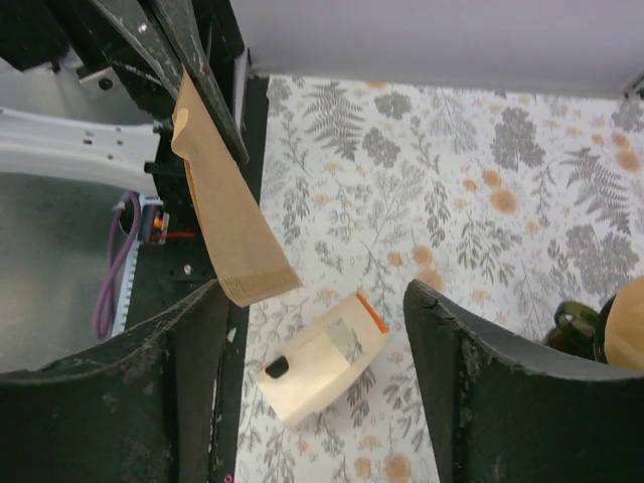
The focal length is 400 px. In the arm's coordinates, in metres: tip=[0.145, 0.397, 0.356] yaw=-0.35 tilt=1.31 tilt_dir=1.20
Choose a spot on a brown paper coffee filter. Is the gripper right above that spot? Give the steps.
Brown paper coffee filter: pixel (254, 269)
Spot straight below the gripper: (291, 377)
Offset right in the image ≈ -0.022 m
Offset up in the image ≈ 0.006 m
Image right, in the arm's axes = (cos(yaw), sin(yaw)) = (cos(-0.35), sin(-0.35)) = (0.939, -0.343)
Image up, in the arm's axes = (-sin(yaw), cos(yaw)) = (0.343, 0.939)
Move = offset right · image right + offset up · image up = -0.022 · (0.939, -0.343) + 0.006 · (0.343, 0.939) = (-0.019, 0.013) m
Target = tip + move = (0.145, 0.397) + (-0.019, 0.013) = (0.126, 0.410) m
Length of the move = √((-0.019)² + 0.013²) = 0.023 m
Lined up (within 0.02 m)? 0.023 ≥ 0.02, so no
